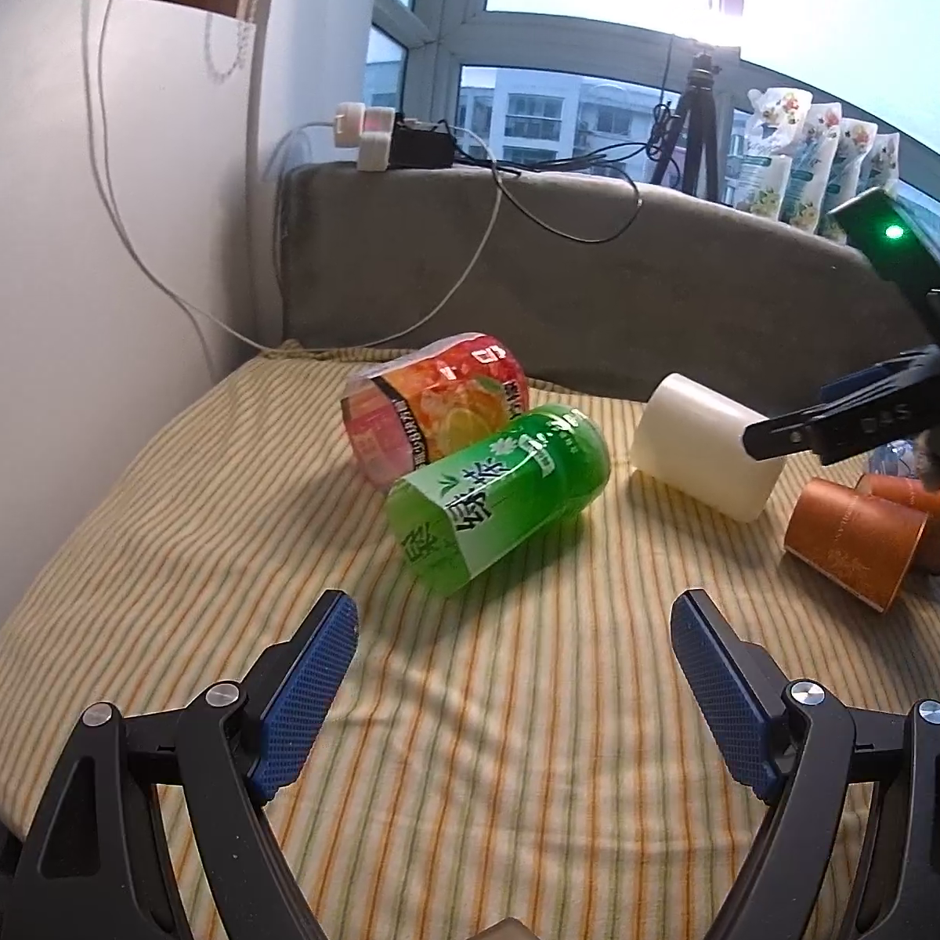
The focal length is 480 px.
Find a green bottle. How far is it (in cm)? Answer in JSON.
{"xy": [465, 509], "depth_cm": 20.7}
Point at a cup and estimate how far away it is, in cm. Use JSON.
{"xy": [861, 541], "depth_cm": 22.1}
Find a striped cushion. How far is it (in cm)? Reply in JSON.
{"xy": [517, 753], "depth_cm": 16.5}
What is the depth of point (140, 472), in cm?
27.4
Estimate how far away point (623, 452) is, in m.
0.36
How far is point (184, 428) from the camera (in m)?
0.32
